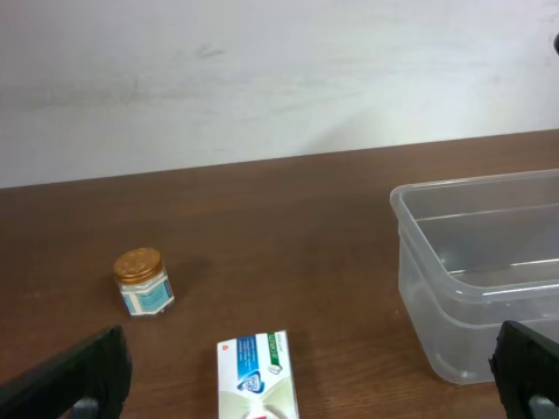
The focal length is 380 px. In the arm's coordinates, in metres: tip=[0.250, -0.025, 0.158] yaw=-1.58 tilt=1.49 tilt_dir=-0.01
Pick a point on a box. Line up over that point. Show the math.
Box: pixel (256, 377)
Spot straight below the gripper: below the picture
Offset right in the picture: about -0.045 m
Offset up in the picture: about 0.094 m
Picture right, in the arm's axes = (cos(yaw), sin(yaw)) = (cos(-1.58), sin(-1.58)) = (-0.009, -1.000)
Picture up, in the arm's axes = (-sin(yaw), cos(yaw)) = (1.000, -0.009)
Move = offset right * picture right + offset up * picture up = -0.045 * (-0.009, -1.000) + 0.094 * (1.000, -0.009) = (0.094, 0.044) m
Target = tip + move = (0.250, -0.025) + (0.094, 0.044) = (0.344, 0.019) m
Distance to move = sqrt(0.094^2 + 0.044^2) = 0.104 m
Lined up before the move (within 0.02 m)? 0.104 >= 0.02, so no
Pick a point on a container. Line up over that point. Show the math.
Container: pixel (532, 248)
Spot straight below the gripper: below the picture
Offset right in the picture: about 0.192 m
Offset up in the picture: about 0.215 m
Picture right, in the arm's axes = (cos(yaw), sin(yaw)) = (cos(-1.58), sin(-1.58)) = (-0.009, -1.000)
Picture up, in the arm's axes = (-sin(yaw), cos(yaw)) = (1.000, -0.009)
Move = offset right * picture right + offset up * picture up = 0.192 * (-0.009, -1.000) + 0.215 * (1.000, -0.009) = (0.213, -0.194) m
Target = tip + move = (0.250, -0.025) + (0.213, -0.194) = (0.463, -0.219) m
Distance to move = sqrt(0.213^2 + (-0.194)^2) = 0.288 m
Lined up before the move (within 0.02 m)? 0.288 >= 0.02, so no
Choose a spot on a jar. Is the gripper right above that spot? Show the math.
Jar: pixel (142, 278)
Spot straight below the gripper: below the picture
Offset right in the picture: about -0.152 m
Offset up in the picture: about 0.179 m
Picture right, in the arm's axes = (cos(yaw), sin(yaw)) = (cos(-1.58), sin(-1.58)) = (-0.009, -1.000)
Picture up, in the arm's axes = (-sin(yaw), cos(yaw)) = (1.000, -0.009)
Move = offset right * picture right + offset up * picture up = -0.152 * (-0.009, -1.000) + 0.179 * (1.000, -0.009) = (0.180, 0.150) m
Target = tip + move = (0.250, -0.025) + (0.180, 0.150) = (0.430, 0.125) m
Distance to move = sqrt(0.180^2 + 0.150^2) = 0.234 m
Lined up (within 0.02 m)? 0.234 >= 0.02, so no
